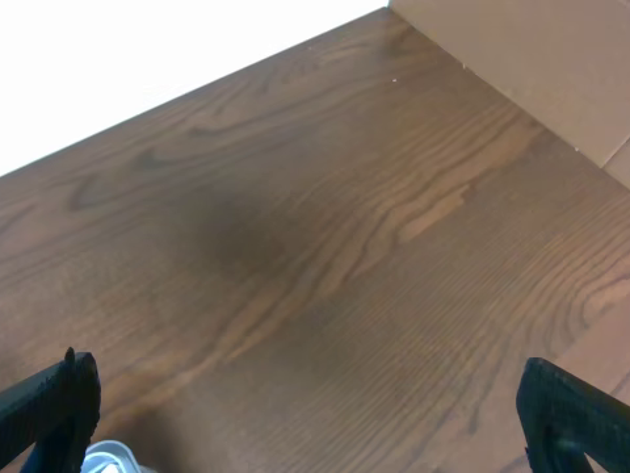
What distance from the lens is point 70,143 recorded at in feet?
1.75

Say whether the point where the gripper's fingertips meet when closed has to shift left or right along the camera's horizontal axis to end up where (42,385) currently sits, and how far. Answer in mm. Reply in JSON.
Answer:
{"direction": "left", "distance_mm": 47}

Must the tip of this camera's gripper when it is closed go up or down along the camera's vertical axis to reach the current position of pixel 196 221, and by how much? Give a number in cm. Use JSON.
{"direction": "up", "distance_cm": 5.2}

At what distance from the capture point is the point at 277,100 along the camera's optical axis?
1.931 ft

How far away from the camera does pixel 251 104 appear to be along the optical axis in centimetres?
58.2

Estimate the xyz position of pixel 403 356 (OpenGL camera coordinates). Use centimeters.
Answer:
(8.5, -11.6, -41.3)

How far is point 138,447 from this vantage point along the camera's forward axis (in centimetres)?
36.5

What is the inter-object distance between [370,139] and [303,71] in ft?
0.52

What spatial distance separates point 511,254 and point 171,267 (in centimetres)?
37.2

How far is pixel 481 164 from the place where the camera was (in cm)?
54.1

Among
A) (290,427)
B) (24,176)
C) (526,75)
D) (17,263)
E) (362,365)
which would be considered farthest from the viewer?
(526,75)

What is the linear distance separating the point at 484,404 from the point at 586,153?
36.0 centimetres

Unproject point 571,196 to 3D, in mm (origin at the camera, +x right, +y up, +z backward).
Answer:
(311, 49, -519)

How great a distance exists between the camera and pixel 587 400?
0.07 m

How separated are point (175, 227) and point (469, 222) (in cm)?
33.6

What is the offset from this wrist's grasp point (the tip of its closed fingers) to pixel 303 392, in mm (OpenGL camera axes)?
(-8, -109, -298)

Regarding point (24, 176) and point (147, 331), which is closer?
point (147, 331)

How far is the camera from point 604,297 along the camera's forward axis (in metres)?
0.45

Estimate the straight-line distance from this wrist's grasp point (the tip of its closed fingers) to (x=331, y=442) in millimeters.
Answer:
313

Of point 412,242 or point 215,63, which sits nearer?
point 412,242

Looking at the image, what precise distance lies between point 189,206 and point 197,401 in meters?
0.22

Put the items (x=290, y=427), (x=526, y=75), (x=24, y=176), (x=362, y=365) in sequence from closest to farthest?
(x=290, y=427) → (x=362, y=365) → (x=24, y=176) → (x=526, y=75)

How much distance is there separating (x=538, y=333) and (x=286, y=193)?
0.31 meters

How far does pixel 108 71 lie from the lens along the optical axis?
19.67 inches

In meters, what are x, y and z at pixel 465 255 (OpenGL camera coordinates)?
(0.166, -0.021, -0.473)

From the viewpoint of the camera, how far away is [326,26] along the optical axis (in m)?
0.67
